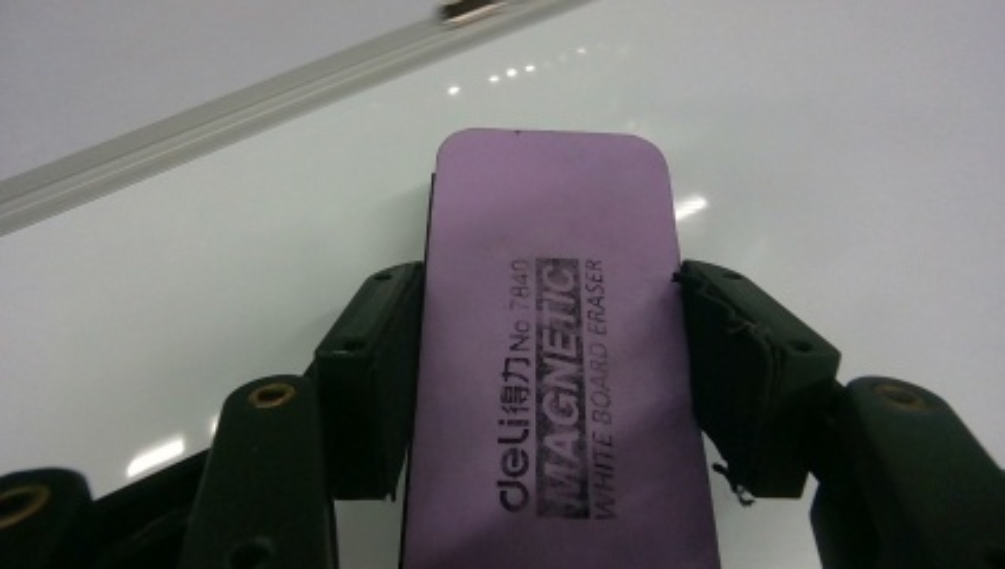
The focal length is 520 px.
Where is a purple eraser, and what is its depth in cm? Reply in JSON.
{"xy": [560, 472], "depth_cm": 7.6}
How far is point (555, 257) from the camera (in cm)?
9.1
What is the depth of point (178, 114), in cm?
15.4
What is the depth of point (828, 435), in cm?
6.3
